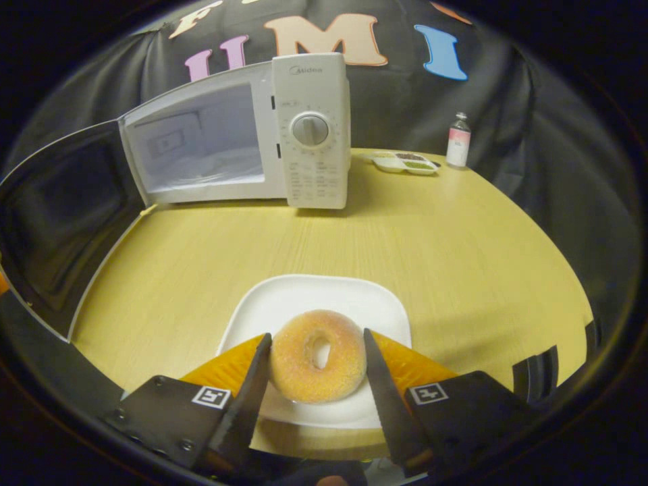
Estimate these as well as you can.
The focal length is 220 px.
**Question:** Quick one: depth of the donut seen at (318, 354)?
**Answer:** About 12.5cm.

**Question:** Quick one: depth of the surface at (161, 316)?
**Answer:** About 15.9cm.

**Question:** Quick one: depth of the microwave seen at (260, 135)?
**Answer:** About 25.4cm.

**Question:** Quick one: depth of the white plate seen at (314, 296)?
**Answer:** About 18.1cm.

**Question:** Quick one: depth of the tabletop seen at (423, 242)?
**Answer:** About 24.1cm.

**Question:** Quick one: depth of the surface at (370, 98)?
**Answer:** About 48.8cm.

